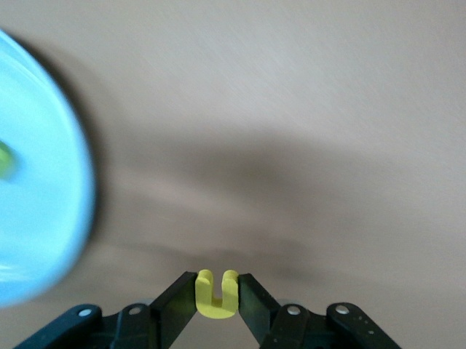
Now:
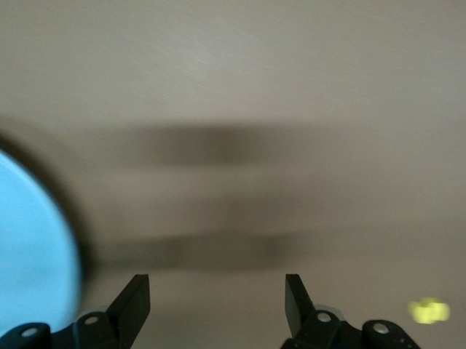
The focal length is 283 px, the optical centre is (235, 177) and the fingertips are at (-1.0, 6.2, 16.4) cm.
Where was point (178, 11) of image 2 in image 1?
[273, 7]
